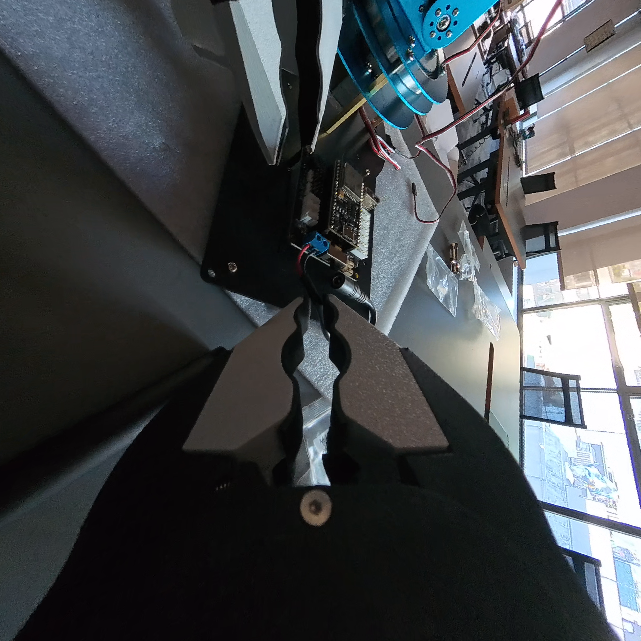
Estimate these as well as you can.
Q1. From where this photo was taken, how far away is the terminal block at pixel (317, 242) in inches?
A1. 5.9 inches

Q2. The surface at (105, 491) is how far from the camera in inches?
A2. 2.2 inches

Q3. The surface at (253, 165) is how far from the black barrel plug at pixel (350, 287) in inches?
A3. 3.7 inches

Q4. How big is the depth gap between the surface at (528, 390) and the surface at (333, 220) in inches?
A4. 80.7 inches

